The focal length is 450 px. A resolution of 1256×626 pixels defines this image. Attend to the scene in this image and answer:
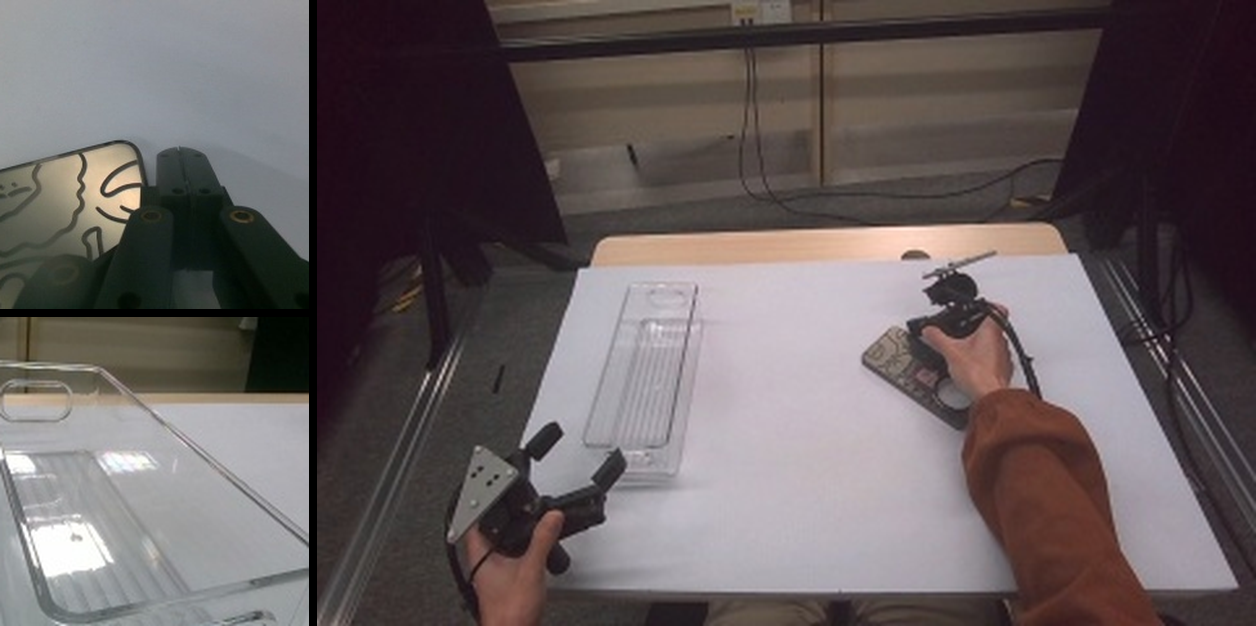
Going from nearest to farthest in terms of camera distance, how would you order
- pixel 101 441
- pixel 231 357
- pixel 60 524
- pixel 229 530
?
pixel 229 530 → pixel 60 524 → pixel 101 441 → pixel 231 357

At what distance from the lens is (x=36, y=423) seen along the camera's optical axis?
0.35 m

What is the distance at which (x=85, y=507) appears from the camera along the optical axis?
30.1 cm

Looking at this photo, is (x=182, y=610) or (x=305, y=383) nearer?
(x=182, y=610)

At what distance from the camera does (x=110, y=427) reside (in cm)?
32.5

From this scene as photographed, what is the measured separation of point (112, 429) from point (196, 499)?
11.5cm

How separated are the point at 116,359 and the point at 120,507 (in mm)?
1460

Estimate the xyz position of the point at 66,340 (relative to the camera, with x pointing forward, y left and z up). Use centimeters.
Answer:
(157.0, 31.1, 46.6)

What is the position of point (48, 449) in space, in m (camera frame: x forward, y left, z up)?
(0.360, 0.086, 0.018)

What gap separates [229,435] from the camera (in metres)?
0.47

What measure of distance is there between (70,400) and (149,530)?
12.6 cm

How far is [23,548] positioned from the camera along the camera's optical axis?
0.437 feet

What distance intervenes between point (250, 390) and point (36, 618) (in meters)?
1.54

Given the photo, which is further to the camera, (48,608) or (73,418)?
(73,418)

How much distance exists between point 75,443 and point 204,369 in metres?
1.61

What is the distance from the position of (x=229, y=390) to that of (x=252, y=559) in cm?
188.0

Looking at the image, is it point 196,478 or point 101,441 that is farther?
point 101,441

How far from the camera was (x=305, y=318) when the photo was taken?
1522mm

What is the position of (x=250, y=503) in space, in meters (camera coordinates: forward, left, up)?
(0.187, -0.040, -0.013)

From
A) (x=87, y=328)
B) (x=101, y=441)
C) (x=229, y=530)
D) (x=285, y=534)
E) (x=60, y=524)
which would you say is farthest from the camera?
(x=87, y=328)

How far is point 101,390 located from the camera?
0.33 m

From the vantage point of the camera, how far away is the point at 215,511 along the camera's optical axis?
21.3cm

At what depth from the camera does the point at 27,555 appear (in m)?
0.13
